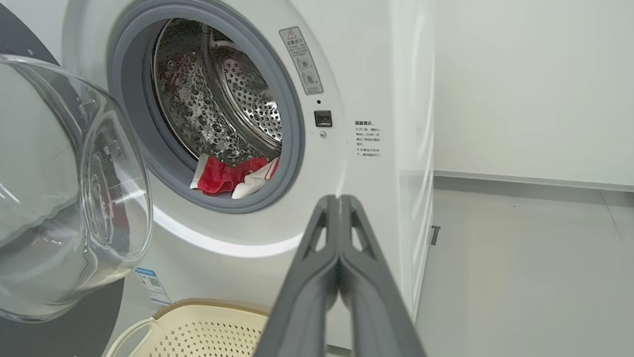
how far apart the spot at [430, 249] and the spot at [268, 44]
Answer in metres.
0.662
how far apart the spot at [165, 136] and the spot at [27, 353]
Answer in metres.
0.379
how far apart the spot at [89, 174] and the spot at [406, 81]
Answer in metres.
0.349
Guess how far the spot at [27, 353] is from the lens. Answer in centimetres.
30.6
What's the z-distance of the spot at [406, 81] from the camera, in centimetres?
39.1
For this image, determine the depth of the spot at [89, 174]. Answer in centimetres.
37.5
